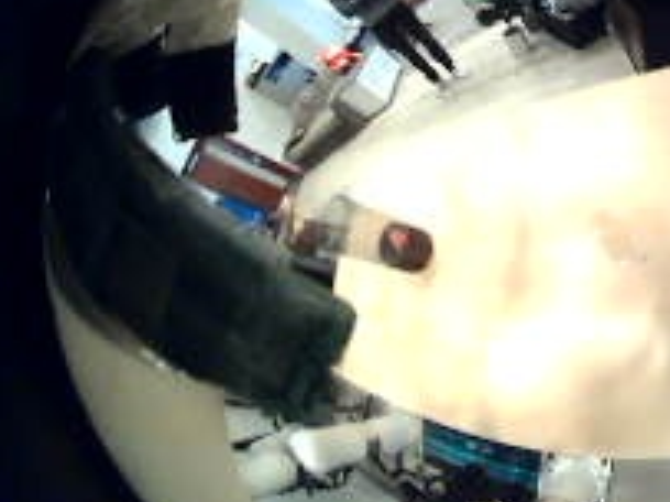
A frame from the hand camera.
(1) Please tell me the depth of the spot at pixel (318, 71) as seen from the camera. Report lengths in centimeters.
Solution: Close to 363.7 cm.
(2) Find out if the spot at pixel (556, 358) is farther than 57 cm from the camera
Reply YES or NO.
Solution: NO.
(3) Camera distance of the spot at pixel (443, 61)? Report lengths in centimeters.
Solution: 168.9 cm, roughly.
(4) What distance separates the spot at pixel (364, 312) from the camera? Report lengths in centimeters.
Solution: It's 81.0 cm away.
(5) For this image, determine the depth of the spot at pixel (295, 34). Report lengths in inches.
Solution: Somewhere near 121.0 in.
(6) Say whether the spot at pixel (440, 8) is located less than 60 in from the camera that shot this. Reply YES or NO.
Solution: NO.
